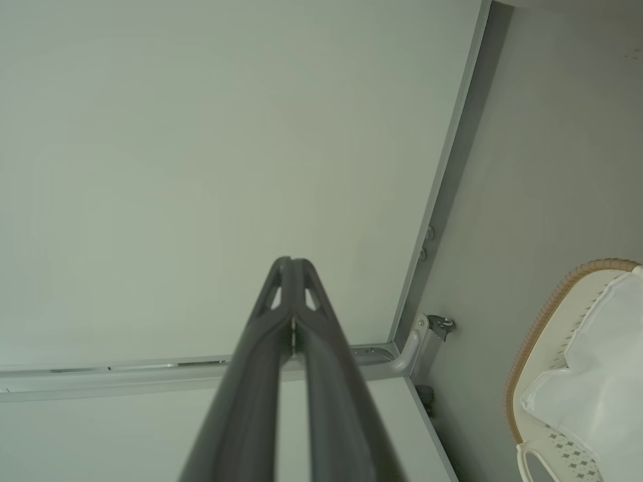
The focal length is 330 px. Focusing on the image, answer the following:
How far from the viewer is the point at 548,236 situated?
0.62m

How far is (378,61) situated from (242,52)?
0.839 ft

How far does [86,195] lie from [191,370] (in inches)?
22.09

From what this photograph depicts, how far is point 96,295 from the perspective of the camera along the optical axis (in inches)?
29.23

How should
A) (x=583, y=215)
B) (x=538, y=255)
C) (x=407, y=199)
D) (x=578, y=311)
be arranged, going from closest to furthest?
(x=578, y=311)
(x=583, y=215)
(x=538, y=255)
(x=407, y=199)

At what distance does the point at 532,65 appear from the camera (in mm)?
645

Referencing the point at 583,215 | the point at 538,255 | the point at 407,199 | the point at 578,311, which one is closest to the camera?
the point at 578,311

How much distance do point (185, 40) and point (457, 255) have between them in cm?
76.2

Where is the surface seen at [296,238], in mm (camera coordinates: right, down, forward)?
(-63, -7, 814)

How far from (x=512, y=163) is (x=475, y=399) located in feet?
1.79

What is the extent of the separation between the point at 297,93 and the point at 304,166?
0.473 feet

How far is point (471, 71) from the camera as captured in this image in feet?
2.31

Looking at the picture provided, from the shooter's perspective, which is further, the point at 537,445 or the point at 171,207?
the point at 171,207

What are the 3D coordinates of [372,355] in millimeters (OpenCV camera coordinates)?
(168, 384, 1105)

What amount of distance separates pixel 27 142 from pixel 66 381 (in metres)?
0.65

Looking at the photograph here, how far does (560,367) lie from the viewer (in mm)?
463

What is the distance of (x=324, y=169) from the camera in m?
0.74

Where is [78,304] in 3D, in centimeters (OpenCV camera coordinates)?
(-60.6, 15.5, 74.2)

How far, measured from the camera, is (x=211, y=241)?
751mm

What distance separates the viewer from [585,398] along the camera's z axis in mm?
459

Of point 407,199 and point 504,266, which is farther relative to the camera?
point 407,199

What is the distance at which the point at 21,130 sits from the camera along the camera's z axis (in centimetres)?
53.5

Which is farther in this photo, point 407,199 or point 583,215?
point 407,199
